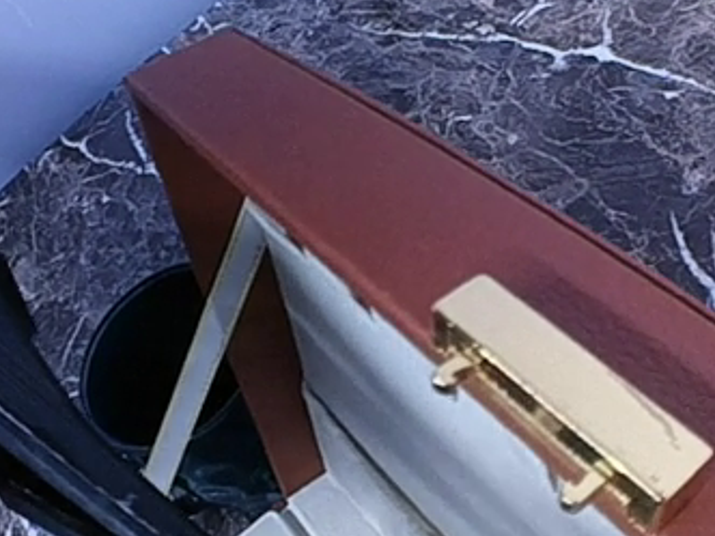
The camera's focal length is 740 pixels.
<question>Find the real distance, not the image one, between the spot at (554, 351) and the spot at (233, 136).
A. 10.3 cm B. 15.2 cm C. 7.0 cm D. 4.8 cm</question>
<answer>C</answer>
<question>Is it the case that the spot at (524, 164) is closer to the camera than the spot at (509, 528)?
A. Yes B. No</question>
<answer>B</answer>
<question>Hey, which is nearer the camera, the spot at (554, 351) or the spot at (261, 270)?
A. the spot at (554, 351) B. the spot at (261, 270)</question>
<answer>A</answer>
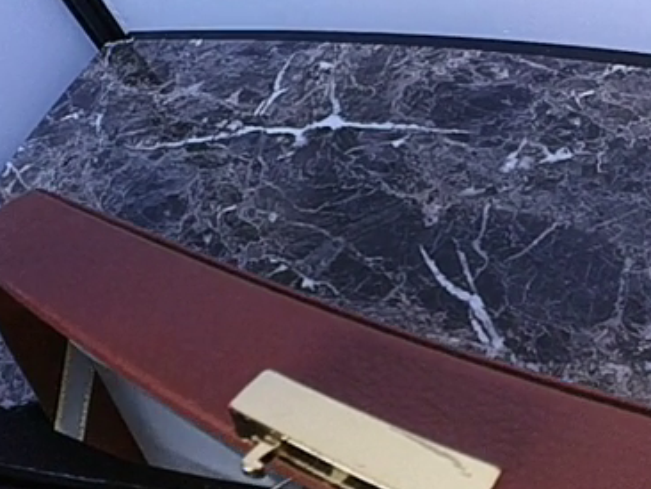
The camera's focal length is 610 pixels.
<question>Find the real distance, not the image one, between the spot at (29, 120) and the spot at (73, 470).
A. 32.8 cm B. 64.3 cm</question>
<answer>B</answer>
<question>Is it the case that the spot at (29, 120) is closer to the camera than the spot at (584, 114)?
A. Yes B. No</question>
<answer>B</answer>
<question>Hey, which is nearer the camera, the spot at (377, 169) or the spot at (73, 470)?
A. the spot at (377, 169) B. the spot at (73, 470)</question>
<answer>B</answer>
